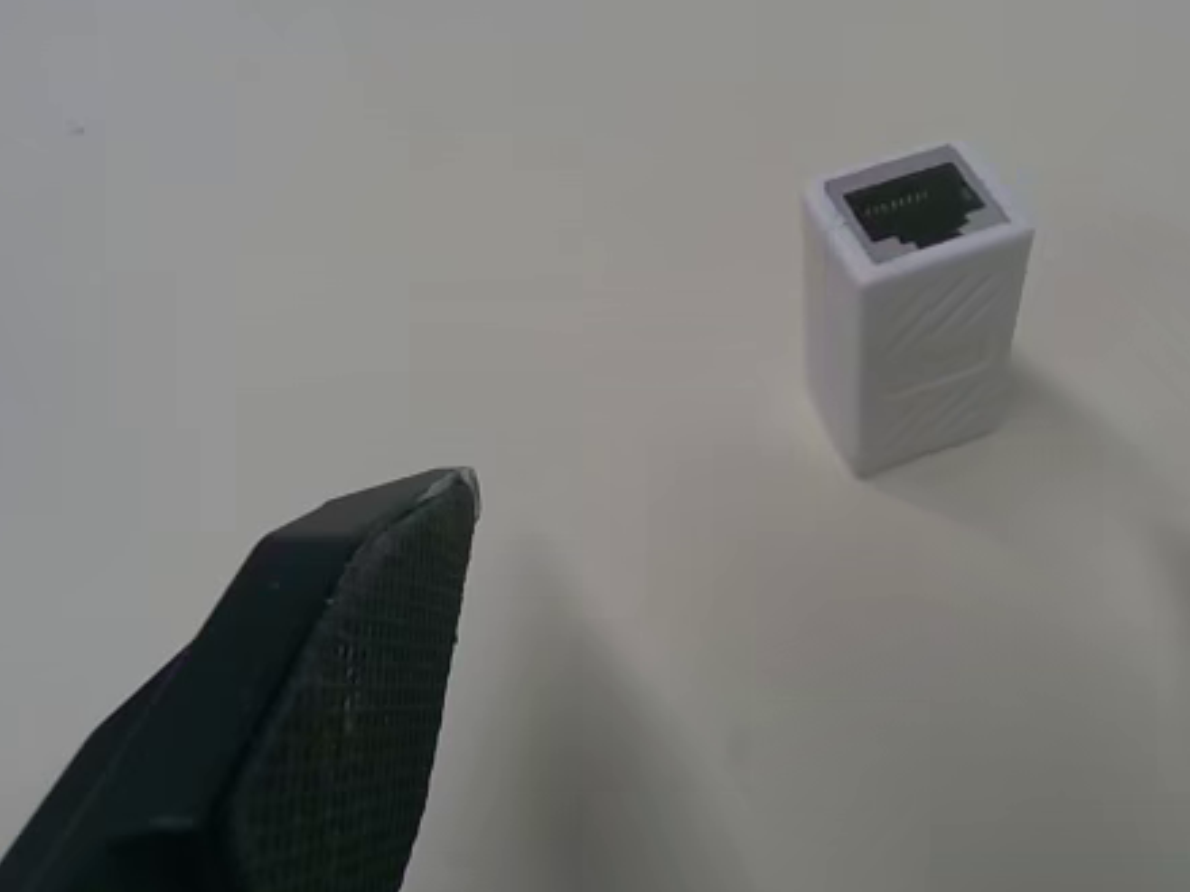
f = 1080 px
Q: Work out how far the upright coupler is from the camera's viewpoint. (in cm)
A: 10.5
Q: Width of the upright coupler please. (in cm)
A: 2.2
